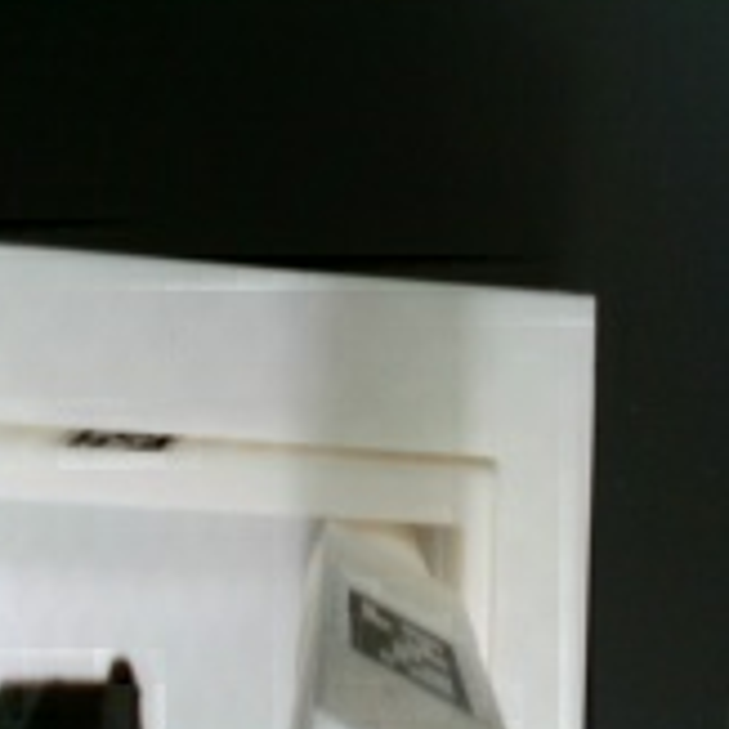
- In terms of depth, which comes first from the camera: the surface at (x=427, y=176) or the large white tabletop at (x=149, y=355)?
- The large white tabletop at (x=149, y=355).
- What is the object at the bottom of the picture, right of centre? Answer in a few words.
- A white post with a label
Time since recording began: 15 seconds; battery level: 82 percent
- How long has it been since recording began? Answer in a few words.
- 15 seconds
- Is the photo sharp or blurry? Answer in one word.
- Blurry
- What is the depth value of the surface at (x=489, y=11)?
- 171 mm.
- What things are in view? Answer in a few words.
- White rimmed panel, white post with dark label, dark object, dark background
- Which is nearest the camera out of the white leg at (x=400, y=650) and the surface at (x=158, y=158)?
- The white leg at (x=400, y=650).
